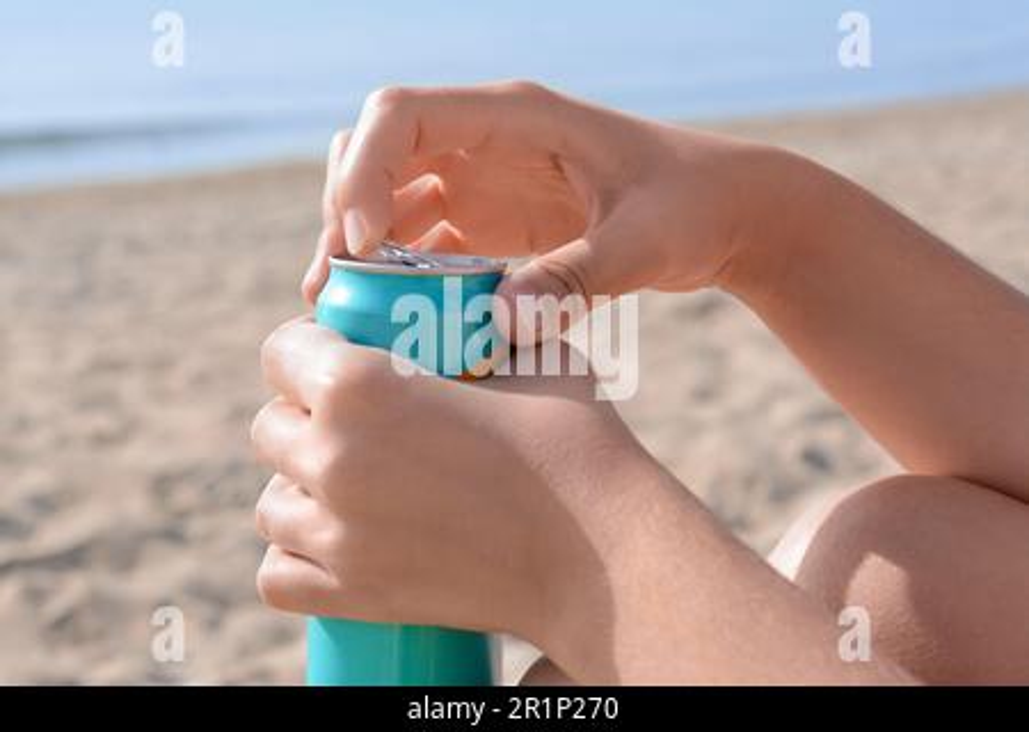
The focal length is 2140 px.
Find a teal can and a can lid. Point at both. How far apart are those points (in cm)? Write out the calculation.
Teal can: pixel (435, 351), depth ≈ 62.7 cm
Can lid: pixel (419, 261), depth ≈ 64.8 cm
Difference in the image plane ≈ 2.8 cm
Depth difference = 64.8 - 62.7 = 2.1 cm
Straight-line distance = √(difference in the image plane² + depth difference²) = √(2.8² + 2.1²) = 3.5 cm
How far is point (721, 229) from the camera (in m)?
0.740
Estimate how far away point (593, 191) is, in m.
0.722
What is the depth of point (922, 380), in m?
0.743
